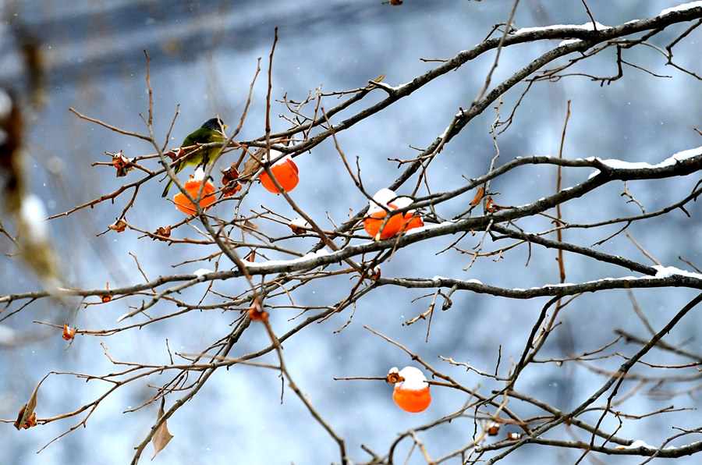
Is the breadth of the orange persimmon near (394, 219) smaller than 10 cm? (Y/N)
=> Y.
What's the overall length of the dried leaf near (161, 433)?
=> 6.7 cm.
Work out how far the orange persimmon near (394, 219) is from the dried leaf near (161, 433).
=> 36.7 cm.
